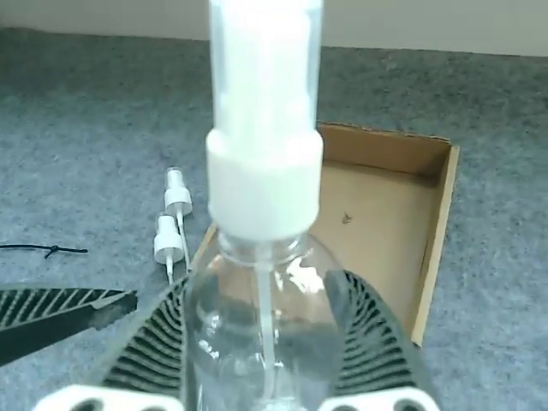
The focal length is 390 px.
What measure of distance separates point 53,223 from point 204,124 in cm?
17.1

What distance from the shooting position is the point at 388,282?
27.6cm

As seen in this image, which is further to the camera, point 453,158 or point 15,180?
point 15,180

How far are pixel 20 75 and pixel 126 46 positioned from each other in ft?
0.490

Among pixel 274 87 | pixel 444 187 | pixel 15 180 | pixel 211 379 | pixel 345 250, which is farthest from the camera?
pixel 15 180

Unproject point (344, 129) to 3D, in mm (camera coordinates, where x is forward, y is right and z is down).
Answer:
(314, 49, -62)

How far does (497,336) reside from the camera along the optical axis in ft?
0.800

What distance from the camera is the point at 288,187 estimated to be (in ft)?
0.272

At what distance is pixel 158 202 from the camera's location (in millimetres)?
353

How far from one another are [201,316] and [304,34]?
0.073 metres

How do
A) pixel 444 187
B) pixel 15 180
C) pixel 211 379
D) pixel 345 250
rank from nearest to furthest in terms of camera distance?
pixel 211 379
pixel 444 187
pixel 345 250
pixel 15 180

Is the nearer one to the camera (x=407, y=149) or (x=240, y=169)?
(x=240, y=169)

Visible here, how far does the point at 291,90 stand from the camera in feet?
0.248

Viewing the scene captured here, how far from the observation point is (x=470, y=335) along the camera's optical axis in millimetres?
247

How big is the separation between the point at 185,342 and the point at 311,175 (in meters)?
0.052

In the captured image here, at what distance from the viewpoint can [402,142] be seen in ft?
0.989

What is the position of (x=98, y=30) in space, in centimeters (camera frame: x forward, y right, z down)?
(54.5, -26.1, -24.8)

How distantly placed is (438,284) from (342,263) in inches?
2.66

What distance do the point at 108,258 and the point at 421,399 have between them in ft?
1.013

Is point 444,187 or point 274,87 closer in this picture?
point 274,87

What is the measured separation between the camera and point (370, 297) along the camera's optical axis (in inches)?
4.10

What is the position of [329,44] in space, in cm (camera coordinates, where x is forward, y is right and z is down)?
(44.8, 5.2, -18.7)

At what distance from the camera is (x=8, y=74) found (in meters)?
0.529
